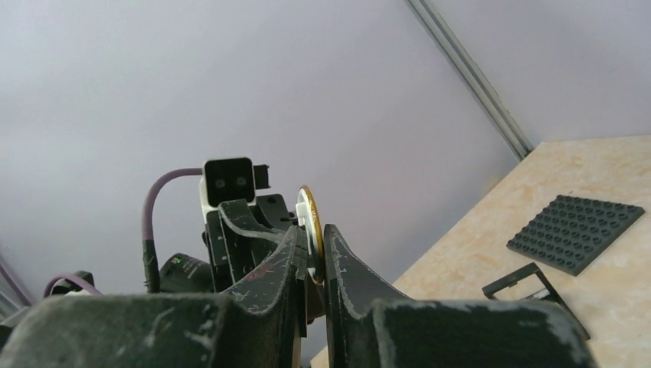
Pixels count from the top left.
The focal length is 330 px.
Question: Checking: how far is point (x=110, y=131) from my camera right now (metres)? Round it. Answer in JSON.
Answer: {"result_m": 0.64}

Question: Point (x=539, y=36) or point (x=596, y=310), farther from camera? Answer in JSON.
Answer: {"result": "point (x=539, y=36)"}

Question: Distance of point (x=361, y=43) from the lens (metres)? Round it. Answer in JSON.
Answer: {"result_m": 0.72}

